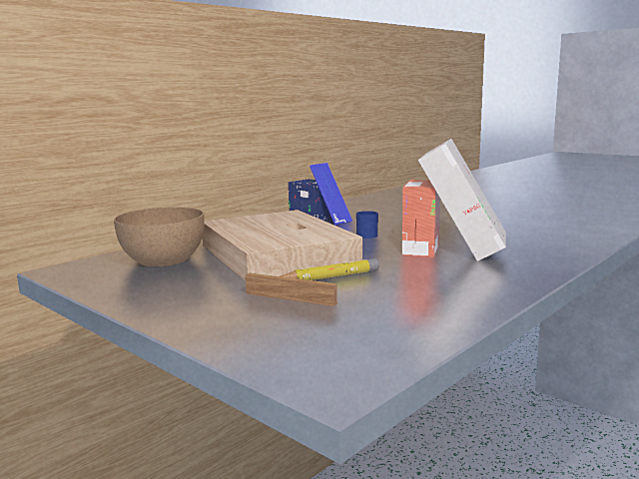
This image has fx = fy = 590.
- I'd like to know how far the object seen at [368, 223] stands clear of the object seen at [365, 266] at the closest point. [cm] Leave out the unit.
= 16.4
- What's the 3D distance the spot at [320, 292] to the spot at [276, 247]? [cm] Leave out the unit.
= 11.9
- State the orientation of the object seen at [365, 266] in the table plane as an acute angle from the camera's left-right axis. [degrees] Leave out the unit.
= 22
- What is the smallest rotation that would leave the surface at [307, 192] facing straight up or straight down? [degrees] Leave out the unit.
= 90
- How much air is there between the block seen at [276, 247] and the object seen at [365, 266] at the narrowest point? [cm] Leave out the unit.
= 1.7
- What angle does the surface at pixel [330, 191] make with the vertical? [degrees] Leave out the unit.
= 33
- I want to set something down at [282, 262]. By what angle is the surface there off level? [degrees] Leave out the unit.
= 90
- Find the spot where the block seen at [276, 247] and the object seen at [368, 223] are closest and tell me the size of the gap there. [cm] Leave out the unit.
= 7.0
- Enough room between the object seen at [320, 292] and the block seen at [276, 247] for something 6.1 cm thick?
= Nope.
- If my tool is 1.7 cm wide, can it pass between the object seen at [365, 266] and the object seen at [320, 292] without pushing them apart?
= Yep.
